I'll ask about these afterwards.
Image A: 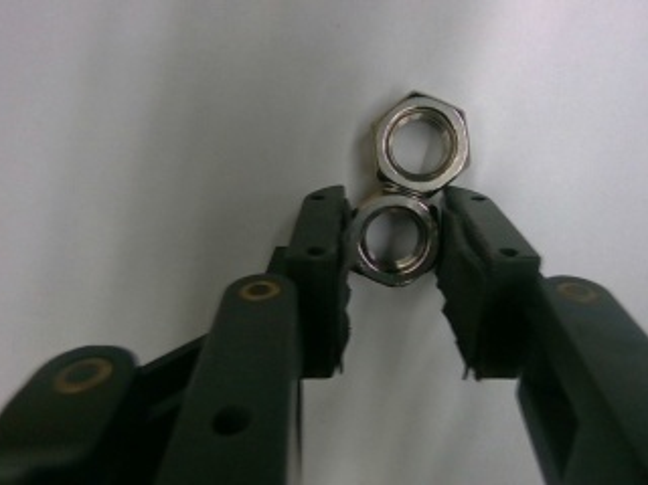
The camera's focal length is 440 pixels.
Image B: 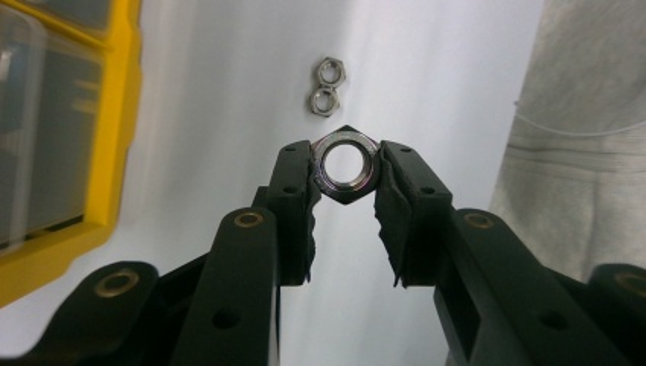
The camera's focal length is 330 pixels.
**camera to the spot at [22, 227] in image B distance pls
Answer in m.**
Roughly 0.16m from the viewpoint.

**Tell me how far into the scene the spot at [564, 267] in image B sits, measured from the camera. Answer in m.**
It's 0.26m away.

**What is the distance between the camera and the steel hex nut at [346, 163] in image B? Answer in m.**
Somewhere near 0.26m.

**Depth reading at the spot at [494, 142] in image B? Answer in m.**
0.26m or so.

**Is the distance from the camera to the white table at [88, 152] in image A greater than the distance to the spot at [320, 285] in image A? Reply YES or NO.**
YES

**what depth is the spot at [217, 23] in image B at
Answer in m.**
Depth: 0.24m.

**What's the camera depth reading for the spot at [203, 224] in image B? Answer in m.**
I'd estimate 0.26m.

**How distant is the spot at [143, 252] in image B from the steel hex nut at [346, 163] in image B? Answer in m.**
Best guess: 0.18m.

